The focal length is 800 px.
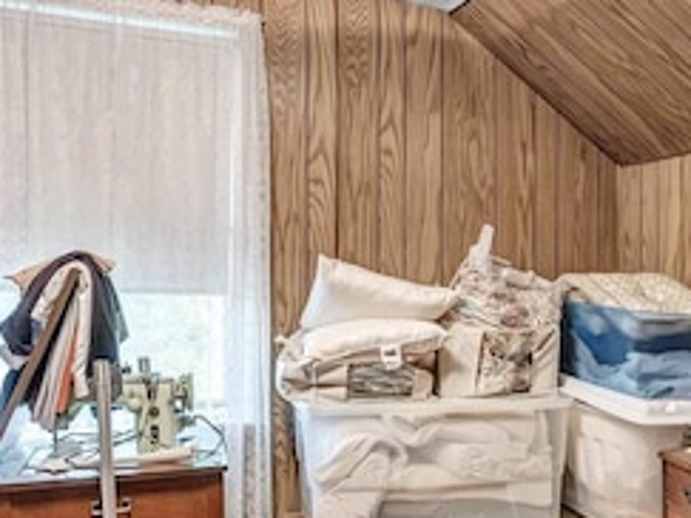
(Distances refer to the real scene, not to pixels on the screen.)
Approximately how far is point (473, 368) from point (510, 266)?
0.51 m

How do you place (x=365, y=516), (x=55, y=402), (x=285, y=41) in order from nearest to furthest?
1. (x=55, y=402)
2. (x=365, y=516)
3. (x=285, y=41)

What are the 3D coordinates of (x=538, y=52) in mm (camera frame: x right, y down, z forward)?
(730, -764, 2903)

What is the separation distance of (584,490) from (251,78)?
182 centimetres

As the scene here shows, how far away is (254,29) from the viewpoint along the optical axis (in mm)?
2846

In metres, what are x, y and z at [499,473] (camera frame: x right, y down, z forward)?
(0.51, 0.70, 2.51)

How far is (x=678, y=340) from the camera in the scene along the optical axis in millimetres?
2434

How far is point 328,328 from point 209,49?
3.35 feet

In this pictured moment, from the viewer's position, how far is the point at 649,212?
3.05m

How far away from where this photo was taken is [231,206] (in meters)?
2.81

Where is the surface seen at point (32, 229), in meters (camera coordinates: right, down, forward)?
(-0.93, -0.09, 2.65)

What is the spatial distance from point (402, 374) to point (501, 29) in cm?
134

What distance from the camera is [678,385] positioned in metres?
2.42

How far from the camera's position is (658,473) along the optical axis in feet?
7.78

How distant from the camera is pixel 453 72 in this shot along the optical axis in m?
3.09

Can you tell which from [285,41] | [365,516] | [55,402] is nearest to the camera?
[55,402]

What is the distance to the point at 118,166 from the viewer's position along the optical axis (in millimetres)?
2723

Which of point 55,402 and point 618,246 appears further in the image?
point 618,246

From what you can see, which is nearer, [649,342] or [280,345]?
[649,342]

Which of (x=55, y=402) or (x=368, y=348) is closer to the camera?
(x=55, y=402)

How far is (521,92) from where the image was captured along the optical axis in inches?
124

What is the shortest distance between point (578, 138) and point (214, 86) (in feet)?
4.79

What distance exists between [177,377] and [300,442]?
19.2 inches
